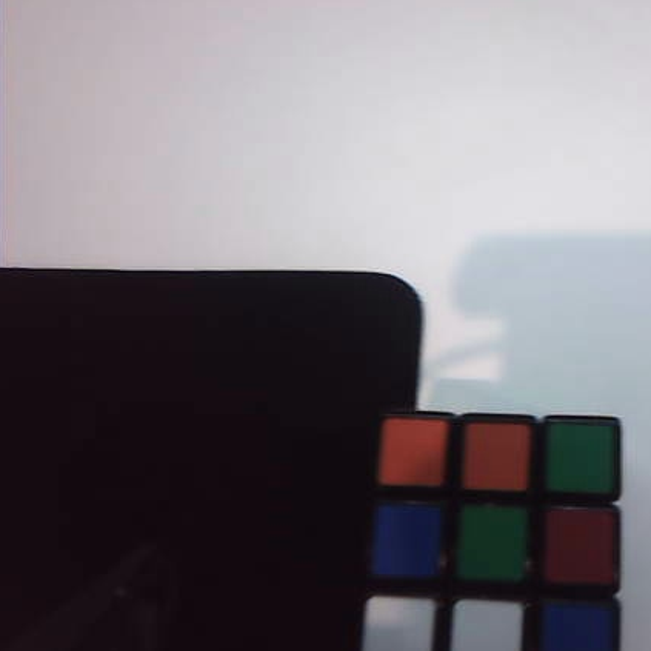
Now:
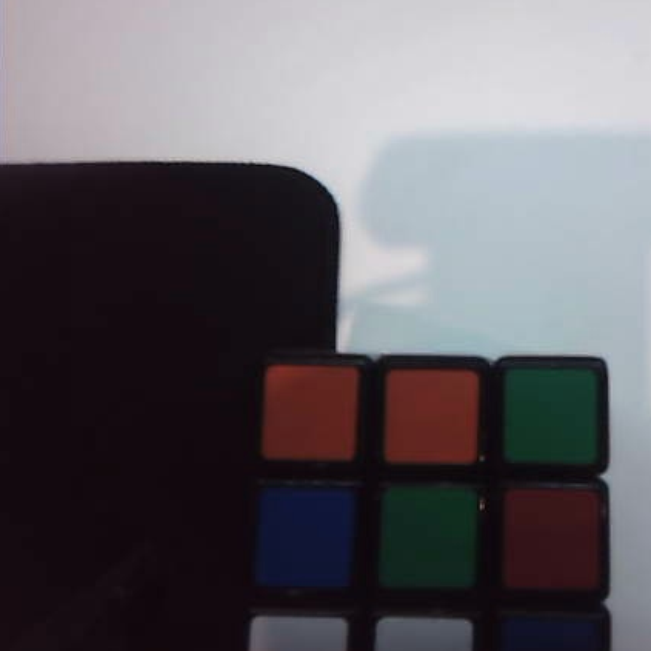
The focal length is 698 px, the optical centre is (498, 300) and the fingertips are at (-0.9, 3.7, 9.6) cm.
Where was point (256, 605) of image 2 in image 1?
[372, 588]
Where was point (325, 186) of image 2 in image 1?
[414, 290]
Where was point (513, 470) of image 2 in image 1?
[553, 496]
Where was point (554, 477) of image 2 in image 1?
[582, 503]
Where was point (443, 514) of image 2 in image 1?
[502, 526]
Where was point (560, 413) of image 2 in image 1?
[587, 456]
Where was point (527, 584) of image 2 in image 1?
[561, 579]
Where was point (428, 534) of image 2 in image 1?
[492, 541]
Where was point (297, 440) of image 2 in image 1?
[404, 471]
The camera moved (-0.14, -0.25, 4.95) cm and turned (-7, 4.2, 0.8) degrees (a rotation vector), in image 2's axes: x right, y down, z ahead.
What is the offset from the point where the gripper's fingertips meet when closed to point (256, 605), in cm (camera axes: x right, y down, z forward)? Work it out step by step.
Match in image 1: (372, 588)
Lens distortion: small
Corrected for the turn = (372, 588) rotated by (7, -4.2, -0.8) degrees = (328, 498)
Parallax in y = 498 - 605 = -107 px
Pixels from centre = 498 - 300 = 198 px
Depth = (focal length * move down - pixels from centre * move ahead) / parallax = (698 * (-0.25) - 198 * 4.95) / (-107) = (-174.5 - 980.1) / (-107) = -1154.6 / (-107) = 10.8 cm
Right of the camera = (x - centre x) * depth / focal length = (256 - 498) * 10.8 / 698 = -3.7 cm
Down from the camera = (y - centre y) * depth / focal length = (605 - 300) * 10.8 / 698 = 4.7 cm
Offset = (right, down, depth) - fingertips = (-3.7, 4.7, 10.8) - (-0.9, 3.7, 9.6) = (-2.8, 1.0, 1.2) cm
Between the fingers? maybe
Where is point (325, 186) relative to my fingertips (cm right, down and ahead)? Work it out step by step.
Match in image 1: (414, 290)
Lens distortion: small
Corrected for the turn = (414, 290) rotated by (7, -4.2, -0.8) degrees = (360, 205)
Parallax in x = 360 - 325 = 35 px
Pixels from centre = 360 - 498 = -138 px
Depth = (focal length * move right - pixels from centre * move ahead) / parallax = (698 * (-0.14) - (-138) * 4.95) / 35 = (-97.72 - (-683.1)) / 35 = 585.38 / 35 = 16.7 cm
Right of the camera = (x - centre x) * depth / focal length = (325 - 498) * 16.7 / 698 = -4.1 cm
Down from the camera = (y - centre y) * depth / focal length = (186 - 300) * 16.7 / 698 = -2.7 cm
Offset = (right, down, depth) - fingertips = (-4.1, -2.7, 16.7) - (-0.9, 3.7, 9.6) = (-3.2, -6.4, 7.1) cm
Between the fingers? no
